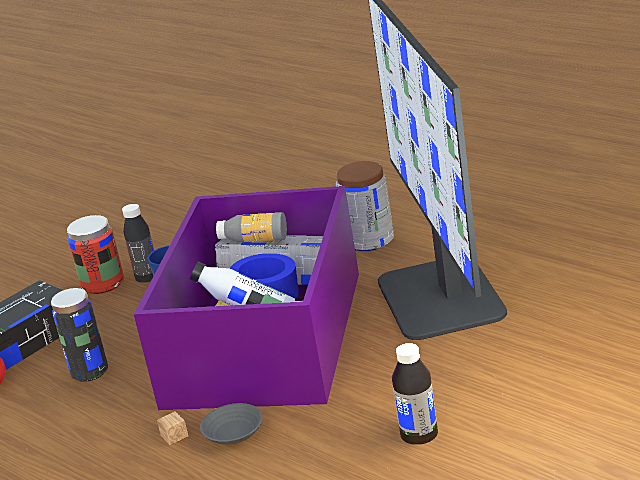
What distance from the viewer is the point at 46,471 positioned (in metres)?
1.799

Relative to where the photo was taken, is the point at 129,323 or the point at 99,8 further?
the point at 99,8

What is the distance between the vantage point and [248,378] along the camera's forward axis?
1840 mm

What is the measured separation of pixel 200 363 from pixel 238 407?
0.085 m

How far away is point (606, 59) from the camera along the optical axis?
2.882 meters

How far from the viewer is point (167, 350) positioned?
6.030ft

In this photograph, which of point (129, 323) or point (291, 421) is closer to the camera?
point (291, 421)

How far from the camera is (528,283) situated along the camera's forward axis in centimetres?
205.7

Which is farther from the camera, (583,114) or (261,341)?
(583,114)

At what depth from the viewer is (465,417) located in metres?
1.762

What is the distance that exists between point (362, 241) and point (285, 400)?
1.508 ft

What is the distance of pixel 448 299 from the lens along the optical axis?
2.028 metres

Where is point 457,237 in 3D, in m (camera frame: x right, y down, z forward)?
(0.196, -0.004, 1.797)

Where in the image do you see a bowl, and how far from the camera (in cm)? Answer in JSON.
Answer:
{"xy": [231, 423], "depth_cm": 182.8}

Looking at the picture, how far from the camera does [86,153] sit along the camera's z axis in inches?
112.46

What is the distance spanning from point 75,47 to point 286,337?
202.6 centimetres

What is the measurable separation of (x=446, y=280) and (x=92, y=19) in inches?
84.27

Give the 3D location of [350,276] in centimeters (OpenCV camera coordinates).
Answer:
(5.1, 6.1, 209.0)

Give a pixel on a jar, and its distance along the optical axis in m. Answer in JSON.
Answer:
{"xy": [367, 204], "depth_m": 2.190}
